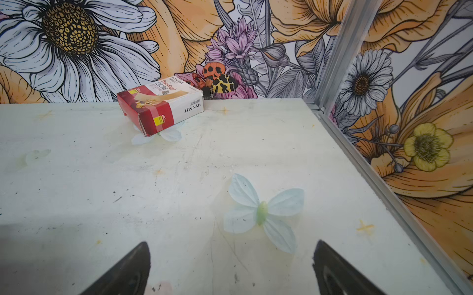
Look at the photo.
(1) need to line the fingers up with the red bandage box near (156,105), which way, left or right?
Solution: Left.
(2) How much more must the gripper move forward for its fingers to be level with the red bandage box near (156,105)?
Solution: Around 24.4 centimeters.
